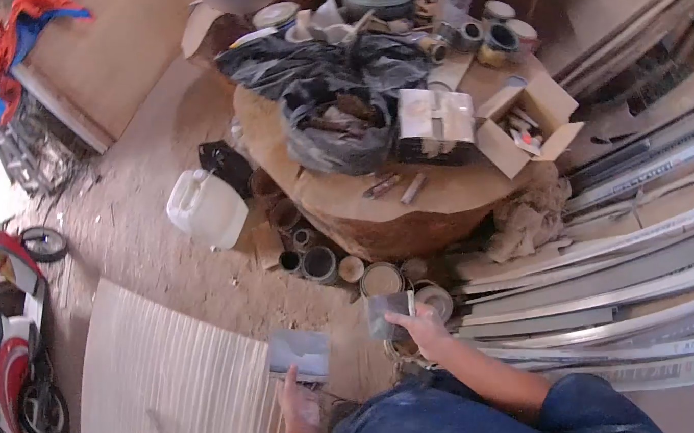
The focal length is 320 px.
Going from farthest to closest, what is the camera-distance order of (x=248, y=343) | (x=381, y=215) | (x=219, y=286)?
(x=219, y=286) > (x=381, y=215) > (x=248, y=343)

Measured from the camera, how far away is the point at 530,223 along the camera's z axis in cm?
92.6

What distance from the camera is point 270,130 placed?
89.5 cm

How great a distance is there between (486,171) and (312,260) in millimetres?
870

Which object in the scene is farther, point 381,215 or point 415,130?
point 381,215

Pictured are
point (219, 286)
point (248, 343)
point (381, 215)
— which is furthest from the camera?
point (219, 286)

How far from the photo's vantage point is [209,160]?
1.597 meters

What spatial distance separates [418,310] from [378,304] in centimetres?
7.5

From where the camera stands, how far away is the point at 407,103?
722mm

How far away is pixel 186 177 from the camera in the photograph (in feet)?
4.419

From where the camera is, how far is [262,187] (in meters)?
1.589

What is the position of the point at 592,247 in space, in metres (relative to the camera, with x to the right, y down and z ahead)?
(0.719, 0.089, 0.713)

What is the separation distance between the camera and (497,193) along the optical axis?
81.9 cm

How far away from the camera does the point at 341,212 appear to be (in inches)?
32.43

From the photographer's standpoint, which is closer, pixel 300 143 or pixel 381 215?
pixel 300 143

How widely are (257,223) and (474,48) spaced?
1.284 meters

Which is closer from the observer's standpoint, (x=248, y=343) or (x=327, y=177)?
(x=248, y=343)

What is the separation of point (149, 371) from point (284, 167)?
70.9cm

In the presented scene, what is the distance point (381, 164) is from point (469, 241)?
0.545 meters

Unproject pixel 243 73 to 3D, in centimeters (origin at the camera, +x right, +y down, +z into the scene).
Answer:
(-30.4, -40.9, 80.1)

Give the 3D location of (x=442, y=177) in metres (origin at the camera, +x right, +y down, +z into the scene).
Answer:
(0.253, -0.105, 0.805)

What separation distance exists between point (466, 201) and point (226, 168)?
122.5cm

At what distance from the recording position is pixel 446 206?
81.0cm
